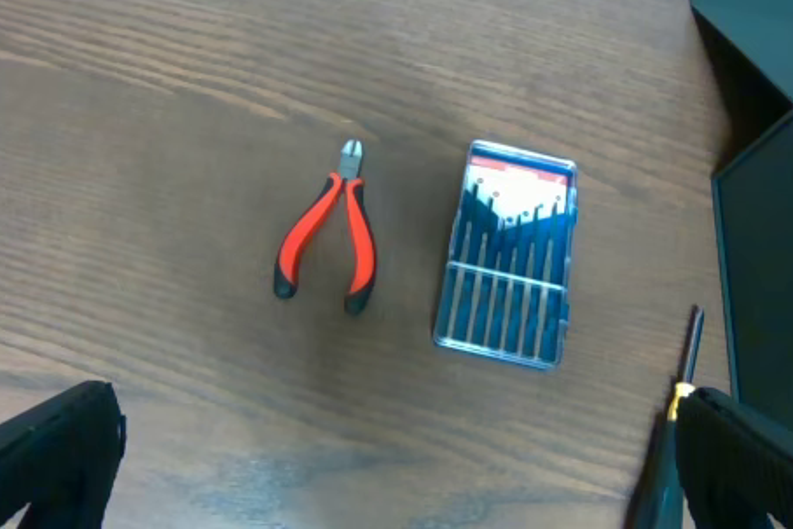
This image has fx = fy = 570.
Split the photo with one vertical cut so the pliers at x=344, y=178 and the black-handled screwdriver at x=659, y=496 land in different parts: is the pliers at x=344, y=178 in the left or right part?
Left.
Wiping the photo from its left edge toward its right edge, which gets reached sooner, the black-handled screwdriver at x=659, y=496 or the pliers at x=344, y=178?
The pliers.
